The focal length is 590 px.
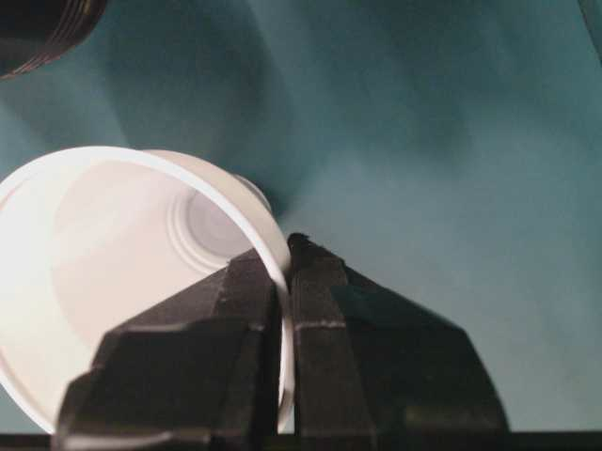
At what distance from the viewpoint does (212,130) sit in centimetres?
19.2

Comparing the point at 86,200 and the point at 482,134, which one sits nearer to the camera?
the point at 86,200

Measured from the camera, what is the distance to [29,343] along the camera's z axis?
136 mm

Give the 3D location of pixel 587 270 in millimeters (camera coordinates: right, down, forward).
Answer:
(92, 6, 197)

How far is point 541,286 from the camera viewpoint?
20.0cm

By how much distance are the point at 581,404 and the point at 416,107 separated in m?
0.12

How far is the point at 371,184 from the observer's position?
0.19m

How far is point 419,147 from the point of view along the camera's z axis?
0.619 ft

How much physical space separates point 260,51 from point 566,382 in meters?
0.16

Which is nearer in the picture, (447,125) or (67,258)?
(67,258)

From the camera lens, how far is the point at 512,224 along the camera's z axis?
19.4 centimetres

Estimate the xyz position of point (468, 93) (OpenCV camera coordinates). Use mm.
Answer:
(48, -50, 182)

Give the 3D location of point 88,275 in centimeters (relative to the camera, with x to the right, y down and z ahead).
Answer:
(-5.7, 0.6, 14.8)

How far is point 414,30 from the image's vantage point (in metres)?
0.18

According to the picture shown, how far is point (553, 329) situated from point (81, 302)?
154mm

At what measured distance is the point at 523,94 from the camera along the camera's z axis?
0.18 meters

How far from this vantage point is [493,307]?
203mm

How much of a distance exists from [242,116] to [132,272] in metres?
0.07

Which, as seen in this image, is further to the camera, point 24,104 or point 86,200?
point 24,104

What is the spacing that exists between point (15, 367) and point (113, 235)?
3.9 cm

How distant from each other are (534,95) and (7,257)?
6.08 inches
